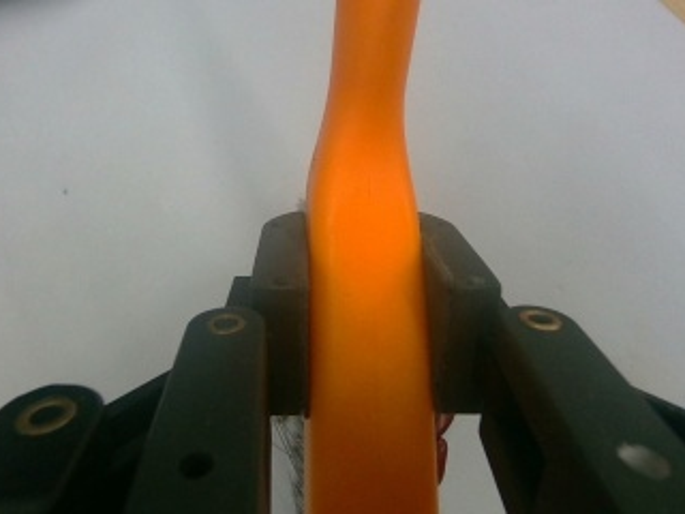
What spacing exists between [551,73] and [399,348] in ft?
0.629

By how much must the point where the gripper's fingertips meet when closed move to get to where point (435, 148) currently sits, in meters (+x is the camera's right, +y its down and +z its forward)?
(0.037, -0.055, 0.090)

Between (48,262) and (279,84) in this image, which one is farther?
(279,84)

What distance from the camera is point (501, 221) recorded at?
0.192m

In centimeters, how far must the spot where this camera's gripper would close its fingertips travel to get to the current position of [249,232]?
8.6

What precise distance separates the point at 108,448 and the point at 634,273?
7.65 inches

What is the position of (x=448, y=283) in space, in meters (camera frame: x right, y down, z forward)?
(0.017, 0.004, 0.075)

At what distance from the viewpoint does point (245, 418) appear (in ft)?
0.177

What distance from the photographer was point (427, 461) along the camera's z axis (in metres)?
0.077

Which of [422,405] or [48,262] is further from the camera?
[48,262]

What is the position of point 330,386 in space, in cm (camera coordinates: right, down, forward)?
(-0.2, 2.2, 7.8)

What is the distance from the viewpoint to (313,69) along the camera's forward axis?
21.4cm

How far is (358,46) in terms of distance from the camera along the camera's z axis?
0.232ft

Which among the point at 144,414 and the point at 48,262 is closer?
the point at 144,414

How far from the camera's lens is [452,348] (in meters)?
0.077

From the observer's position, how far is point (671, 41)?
0.227 metres

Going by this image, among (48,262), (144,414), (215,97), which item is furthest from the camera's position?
(215,97)

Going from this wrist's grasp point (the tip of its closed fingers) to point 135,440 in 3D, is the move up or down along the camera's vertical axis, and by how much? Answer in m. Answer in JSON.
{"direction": "down", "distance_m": 0.018}

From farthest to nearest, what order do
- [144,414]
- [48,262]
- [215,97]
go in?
[215,97] → [48,262] → [144,414]

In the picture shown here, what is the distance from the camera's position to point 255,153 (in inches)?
7.81

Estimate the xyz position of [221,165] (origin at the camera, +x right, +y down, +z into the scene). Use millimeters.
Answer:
(-52, -39, 196)

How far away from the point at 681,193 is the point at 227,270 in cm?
19.0

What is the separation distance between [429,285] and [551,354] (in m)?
0.023

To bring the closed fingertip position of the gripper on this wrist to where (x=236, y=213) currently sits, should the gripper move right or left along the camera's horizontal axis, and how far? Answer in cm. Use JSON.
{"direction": "left", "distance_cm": 4.7}

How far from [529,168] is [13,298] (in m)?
0.216

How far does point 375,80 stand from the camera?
0.240ft

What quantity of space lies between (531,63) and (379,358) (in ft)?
0.641
